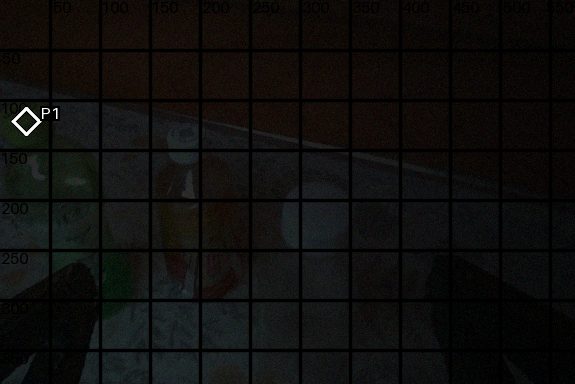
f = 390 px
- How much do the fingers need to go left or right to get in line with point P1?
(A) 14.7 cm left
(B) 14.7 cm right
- A
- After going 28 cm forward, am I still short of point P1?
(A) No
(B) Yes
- A
